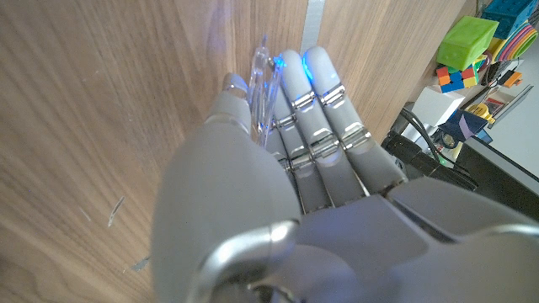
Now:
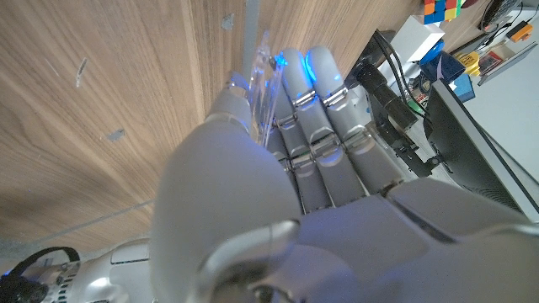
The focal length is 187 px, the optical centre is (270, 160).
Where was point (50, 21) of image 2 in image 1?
[93, 171]
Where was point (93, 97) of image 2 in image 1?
[124, 231]
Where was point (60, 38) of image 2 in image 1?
[100, 184]
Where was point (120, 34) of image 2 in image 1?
[163, 166]
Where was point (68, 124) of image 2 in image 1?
[90, 266]
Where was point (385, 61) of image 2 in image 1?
[407, 127]
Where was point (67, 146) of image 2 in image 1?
[84, 290]
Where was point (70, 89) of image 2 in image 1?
[100, 230]
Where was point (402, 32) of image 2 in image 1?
[421, 101]
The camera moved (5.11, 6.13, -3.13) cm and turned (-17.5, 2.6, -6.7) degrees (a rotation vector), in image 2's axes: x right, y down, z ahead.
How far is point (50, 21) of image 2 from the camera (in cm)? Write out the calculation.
In image 1: (93, 171)
Lens distortion: small, but non-square pixels can throw off triangulation
Depth by eye ~ 16.6 cm
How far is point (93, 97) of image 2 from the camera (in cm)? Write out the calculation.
In image 1: (124, 231)
Lens distortion: small, but non-square pixels can throw off triangulation
Depth by eye ~ 23.1 cm
